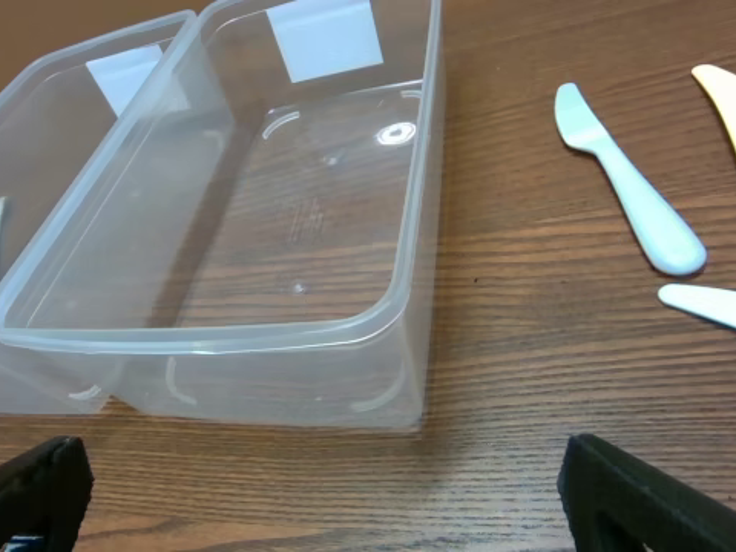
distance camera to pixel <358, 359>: 160 millimeters.
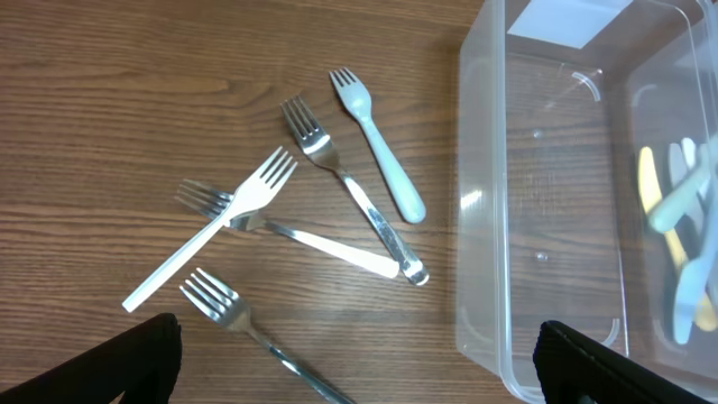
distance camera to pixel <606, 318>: 325 millimeters.
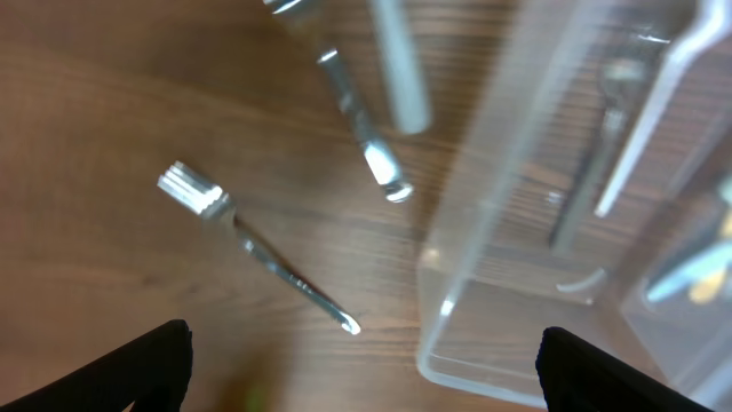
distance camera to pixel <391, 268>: 303 millimeters.
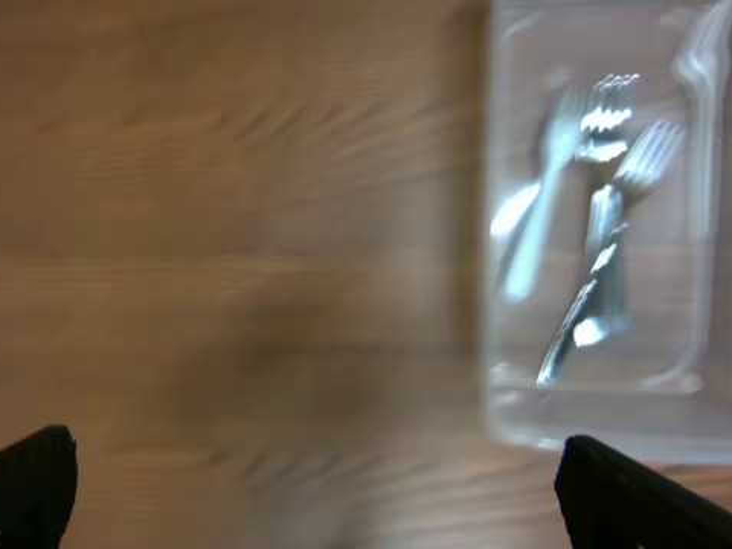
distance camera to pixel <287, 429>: 403 millimeters.
